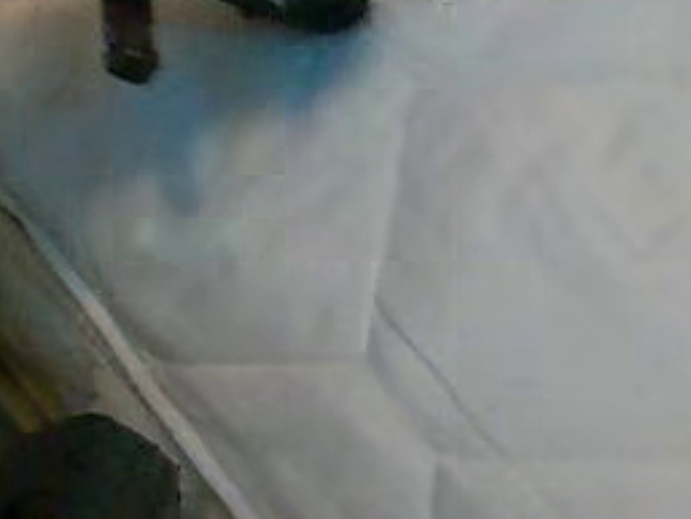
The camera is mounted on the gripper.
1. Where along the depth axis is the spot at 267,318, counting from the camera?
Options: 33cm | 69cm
33cm
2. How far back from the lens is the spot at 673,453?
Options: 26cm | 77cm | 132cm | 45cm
26cm
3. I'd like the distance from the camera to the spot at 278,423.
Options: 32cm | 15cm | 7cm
32cm
